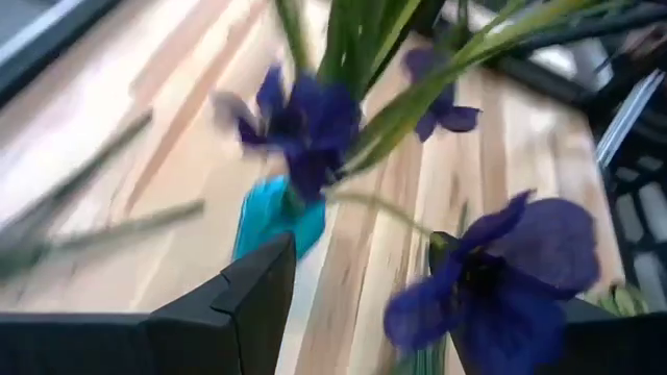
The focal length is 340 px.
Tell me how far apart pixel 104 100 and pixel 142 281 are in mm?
188

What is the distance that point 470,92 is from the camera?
533mm

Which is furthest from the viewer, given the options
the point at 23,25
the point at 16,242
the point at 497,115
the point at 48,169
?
the point at 497,115

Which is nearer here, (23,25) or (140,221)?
(140,221)

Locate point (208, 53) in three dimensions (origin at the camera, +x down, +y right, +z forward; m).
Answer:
(-0.164, -0.152, 0.401)

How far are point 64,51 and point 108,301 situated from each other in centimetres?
26.3

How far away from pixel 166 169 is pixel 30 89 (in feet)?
0.475

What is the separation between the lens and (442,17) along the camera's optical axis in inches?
21.81

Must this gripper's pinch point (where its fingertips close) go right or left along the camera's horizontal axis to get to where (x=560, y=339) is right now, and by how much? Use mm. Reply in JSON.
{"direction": "right", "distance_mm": 26}

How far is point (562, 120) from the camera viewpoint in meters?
0.579

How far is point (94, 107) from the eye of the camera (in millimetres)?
323

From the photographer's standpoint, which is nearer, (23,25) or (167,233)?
(167,233)

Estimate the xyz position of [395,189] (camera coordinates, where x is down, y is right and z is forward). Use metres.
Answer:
(-0.002, 0.070, 0.395)

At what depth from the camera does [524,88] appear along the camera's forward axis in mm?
590

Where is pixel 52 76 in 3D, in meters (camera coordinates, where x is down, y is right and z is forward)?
(-0.111, -0.275, 0.324)

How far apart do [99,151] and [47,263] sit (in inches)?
4.11

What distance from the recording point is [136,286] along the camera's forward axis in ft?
0.868

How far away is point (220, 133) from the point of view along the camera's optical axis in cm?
35.5

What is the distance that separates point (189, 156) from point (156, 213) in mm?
65

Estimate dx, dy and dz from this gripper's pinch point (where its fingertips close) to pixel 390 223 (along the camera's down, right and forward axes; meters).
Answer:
(0.017, 0.049, 0.260)

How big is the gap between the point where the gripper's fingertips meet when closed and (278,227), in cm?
10.0

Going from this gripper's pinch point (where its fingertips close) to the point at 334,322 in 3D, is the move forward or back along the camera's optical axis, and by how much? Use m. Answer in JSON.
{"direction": "forward", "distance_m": 0.192}

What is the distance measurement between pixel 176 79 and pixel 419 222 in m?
0.313

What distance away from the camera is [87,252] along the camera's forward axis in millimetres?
265

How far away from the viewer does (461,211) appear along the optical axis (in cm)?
41.0

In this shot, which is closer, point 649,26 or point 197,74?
point 197,74

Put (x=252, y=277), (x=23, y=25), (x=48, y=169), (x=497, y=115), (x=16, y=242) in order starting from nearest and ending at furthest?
(x=252, y=277)
(x=16, y=242)
(x=48, y=169)
(x=23, y=25)
(x=497, y=115)
